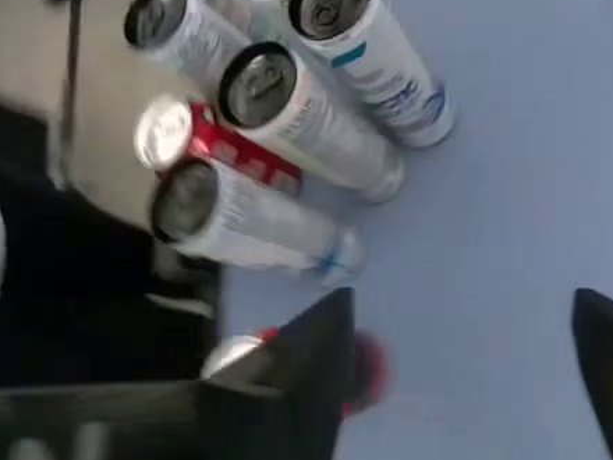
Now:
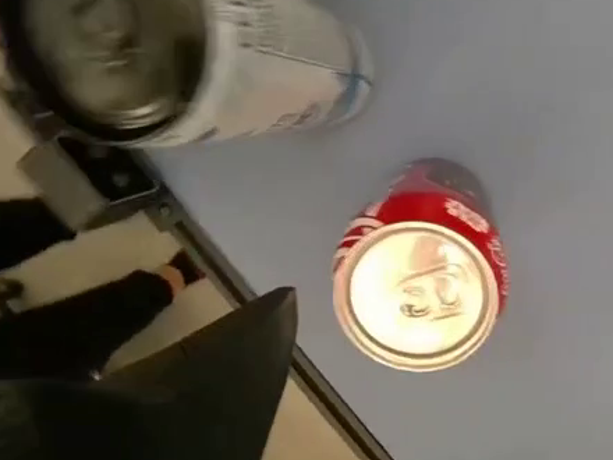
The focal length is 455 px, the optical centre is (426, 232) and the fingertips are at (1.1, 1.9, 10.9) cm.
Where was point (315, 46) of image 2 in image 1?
[290, 237]
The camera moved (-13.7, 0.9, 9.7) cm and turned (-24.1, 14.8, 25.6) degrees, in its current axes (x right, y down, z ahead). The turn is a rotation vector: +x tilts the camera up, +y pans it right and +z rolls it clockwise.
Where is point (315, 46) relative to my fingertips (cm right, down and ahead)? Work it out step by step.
Same point in image 1: (290, 237)
Lens distortion: small
Without the rotation = (290, 237) rotated by (24.1, -14.8, -25.6) degrees = (109, 132)
Shift in x = 109 - 315 = -206 px
Pixels from centre = 109 - 426 = -317 px
Depth = (focal length * move right - pixels from centre * move ahead) / shift = (455 * (-13.7) - (-317) * 9.7) / (-206) = (-6233.5 - (-3074.9)) / (-206) = -3158.6 / (-206) = 15.3 cm
Right of the camera = (x - centre x) * depth / focal length = (315 - 426) * 15.3 / 455 = -3.7 cm
Down from the camera = (y - centre y) * depth / focal length = (46 - 232) * 15.3 / 455 = -6.3 cm
Offset = (right, down, depth) - fingertips = (-3.7, -6.3, 15.3) - (1.1, 1.9, 10.9) = (-4.8, -8.2, 4.4) cm
Would closing now pinch that exact spot? no
